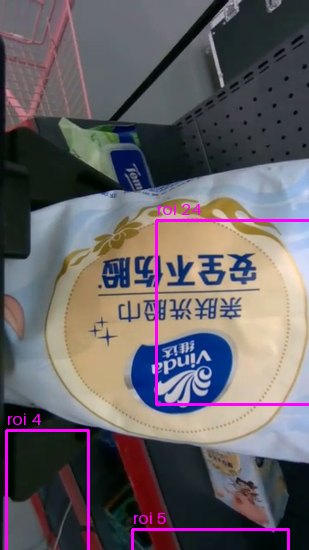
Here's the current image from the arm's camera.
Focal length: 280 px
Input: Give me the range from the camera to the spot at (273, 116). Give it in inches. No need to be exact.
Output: 17
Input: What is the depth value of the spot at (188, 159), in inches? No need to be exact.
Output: 21
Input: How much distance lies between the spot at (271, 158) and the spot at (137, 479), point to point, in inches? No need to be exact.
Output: 21
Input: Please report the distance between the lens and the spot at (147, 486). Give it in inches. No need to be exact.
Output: 16
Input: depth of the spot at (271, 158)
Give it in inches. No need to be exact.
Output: 18
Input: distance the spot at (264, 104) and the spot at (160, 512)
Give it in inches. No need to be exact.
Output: 25
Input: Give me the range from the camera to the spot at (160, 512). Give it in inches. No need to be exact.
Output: 16
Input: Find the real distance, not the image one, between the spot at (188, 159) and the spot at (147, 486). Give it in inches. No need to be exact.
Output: 22
